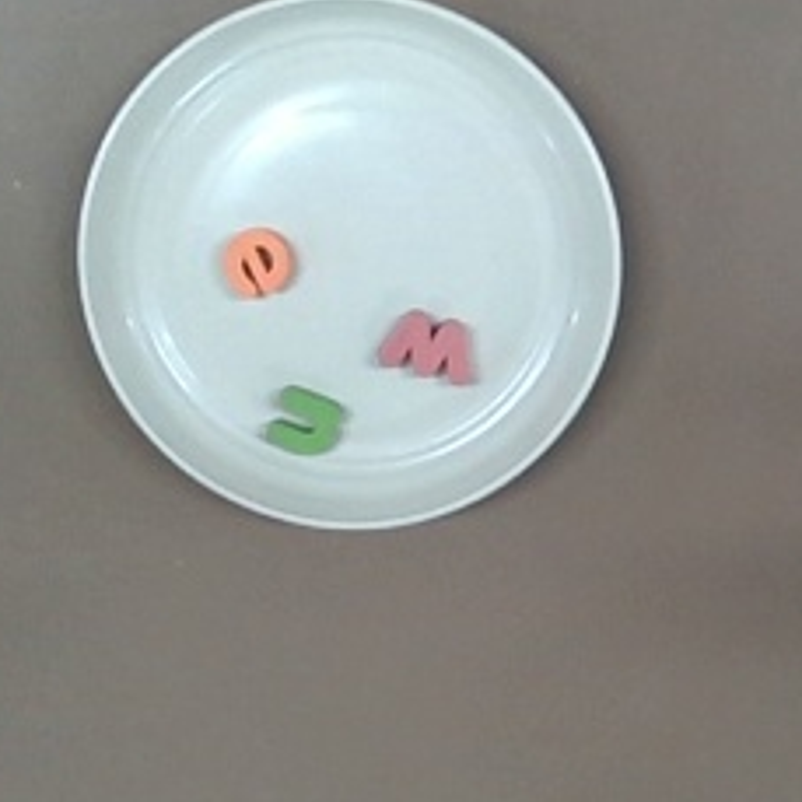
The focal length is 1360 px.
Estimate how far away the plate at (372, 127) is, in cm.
49.9
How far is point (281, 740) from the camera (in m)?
0.565
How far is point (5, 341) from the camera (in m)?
0.525
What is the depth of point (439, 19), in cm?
47.9
